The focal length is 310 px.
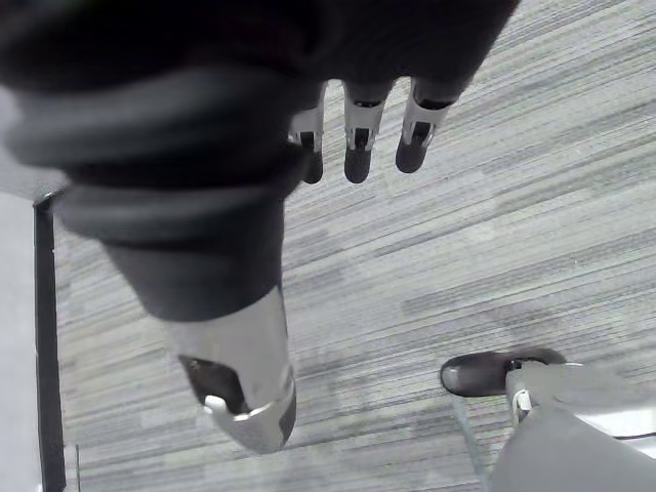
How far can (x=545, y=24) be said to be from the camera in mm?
626

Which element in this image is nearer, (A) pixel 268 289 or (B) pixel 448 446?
(A) pixel 268 289

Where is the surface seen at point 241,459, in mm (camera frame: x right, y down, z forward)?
(-165, 430, 651)

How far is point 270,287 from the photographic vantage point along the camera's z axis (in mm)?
80

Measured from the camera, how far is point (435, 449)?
53.0 cm

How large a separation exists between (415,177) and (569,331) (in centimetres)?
38.9

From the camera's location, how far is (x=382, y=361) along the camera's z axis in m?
0.590

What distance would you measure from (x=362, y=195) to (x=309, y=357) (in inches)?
14.52

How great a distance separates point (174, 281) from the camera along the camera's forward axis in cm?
6.8

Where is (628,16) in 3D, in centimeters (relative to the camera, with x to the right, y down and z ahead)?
(59.6, -46.3, 56.2)

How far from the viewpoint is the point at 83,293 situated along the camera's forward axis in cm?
96.7

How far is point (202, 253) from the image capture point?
6.4 cm

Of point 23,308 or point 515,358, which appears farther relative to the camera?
point 23,308

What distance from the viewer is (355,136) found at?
0.139 metres

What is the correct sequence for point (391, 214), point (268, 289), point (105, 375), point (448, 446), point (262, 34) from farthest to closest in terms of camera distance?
point (105, 375)
point (391, 214)
point (448, 446)
point (268, 289)
point (262, 34)

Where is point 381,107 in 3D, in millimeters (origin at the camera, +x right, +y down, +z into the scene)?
(26, -62, 127)

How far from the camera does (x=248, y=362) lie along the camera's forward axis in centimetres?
9.3

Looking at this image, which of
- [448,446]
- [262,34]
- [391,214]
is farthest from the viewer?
[391,214]

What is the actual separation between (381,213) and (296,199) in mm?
216

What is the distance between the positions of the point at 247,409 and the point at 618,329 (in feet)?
2.086

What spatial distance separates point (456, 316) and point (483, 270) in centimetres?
9.9

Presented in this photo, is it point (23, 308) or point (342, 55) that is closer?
point (342, 55)

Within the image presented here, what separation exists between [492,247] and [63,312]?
118.4 centimetres
